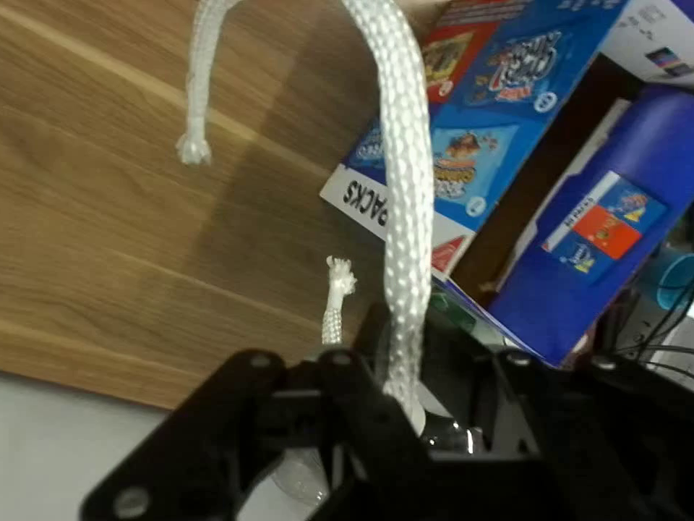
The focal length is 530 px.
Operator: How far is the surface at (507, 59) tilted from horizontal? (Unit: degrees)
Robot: 90
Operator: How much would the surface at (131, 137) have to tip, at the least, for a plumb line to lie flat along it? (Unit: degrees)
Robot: 90
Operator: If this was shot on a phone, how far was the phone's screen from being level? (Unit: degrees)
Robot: 32
